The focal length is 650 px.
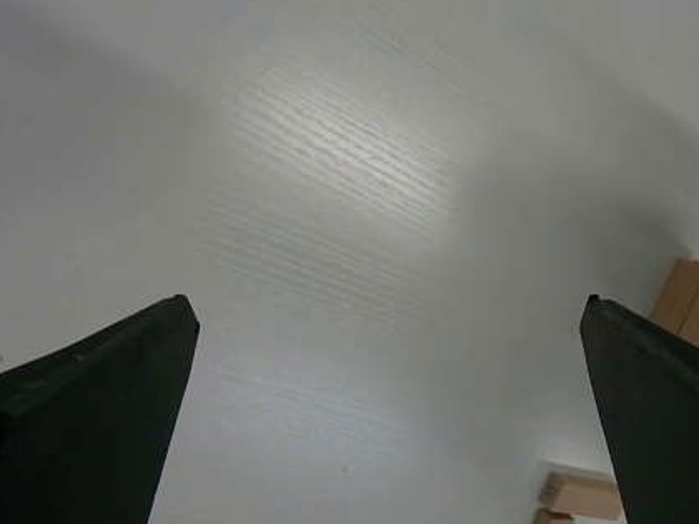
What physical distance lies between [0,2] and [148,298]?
14.6 cm

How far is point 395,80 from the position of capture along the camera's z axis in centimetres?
34.5

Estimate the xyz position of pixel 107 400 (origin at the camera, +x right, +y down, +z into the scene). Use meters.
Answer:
(-0.039, 0.022, 0.112)

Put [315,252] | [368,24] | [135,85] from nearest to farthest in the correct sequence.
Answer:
[135,85] < [368,24] < [315,252]

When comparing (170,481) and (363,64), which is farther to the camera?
(170,481)

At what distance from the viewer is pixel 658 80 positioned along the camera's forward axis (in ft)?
1.331

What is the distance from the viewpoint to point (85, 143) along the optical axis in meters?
0.306

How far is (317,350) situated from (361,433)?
2.66 inches

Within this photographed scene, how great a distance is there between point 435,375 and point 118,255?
7.94 inches

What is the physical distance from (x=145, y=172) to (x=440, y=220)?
164mm

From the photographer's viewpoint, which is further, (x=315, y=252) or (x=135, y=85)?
(x=315, y=252)

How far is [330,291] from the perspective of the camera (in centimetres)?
37.1

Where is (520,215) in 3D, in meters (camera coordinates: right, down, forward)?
(0.107, -0.029, 0.400)

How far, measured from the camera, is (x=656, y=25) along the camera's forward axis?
0.392 meters

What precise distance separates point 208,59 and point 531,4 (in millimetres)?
184

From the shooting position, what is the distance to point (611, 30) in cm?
38.2

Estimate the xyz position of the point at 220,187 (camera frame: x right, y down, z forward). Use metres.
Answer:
(-0.064, -0.038, 0.332)

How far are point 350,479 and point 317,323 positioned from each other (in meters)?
0.112

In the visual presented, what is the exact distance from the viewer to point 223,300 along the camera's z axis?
0.351 m

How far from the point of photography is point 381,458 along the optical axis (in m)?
0.420

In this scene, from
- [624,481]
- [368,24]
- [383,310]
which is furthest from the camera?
[383,310]

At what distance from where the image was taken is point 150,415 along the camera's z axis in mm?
130

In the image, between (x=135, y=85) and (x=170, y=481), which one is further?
(x=170, y=481)
